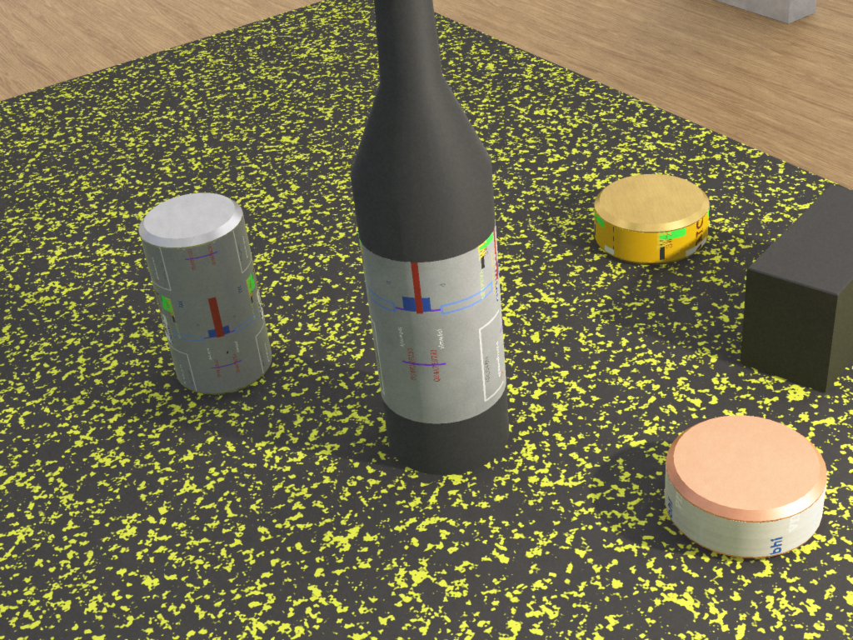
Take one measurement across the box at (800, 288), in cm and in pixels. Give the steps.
Real span: about 11.7 cm
Edge pixels: (794, 382), (807, 208)
Apparent span = sqrt((807 - 794)^2 + (382 - 208)^2) = 174 px
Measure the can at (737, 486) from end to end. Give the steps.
Real span: about 8.3 cm
Edge pixels: (665, 483), (824, 490)
Apparent span = sqrt((824 - 665)^2 + (490 - 483)^2) = 159 px
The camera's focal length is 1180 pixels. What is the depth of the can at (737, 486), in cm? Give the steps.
Distance from the camera = focal length * real span / apparent span = 1180 * 8.3 / 159 = 61.6 cm
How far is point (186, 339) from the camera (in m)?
0.766
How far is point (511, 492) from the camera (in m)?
0.690
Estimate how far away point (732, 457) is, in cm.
64.7
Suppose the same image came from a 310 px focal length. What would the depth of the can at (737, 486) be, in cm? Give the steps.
Distance from the camera = focal length * real span / apparent span = 310 * 8.3 / 159 = 16.2 cm
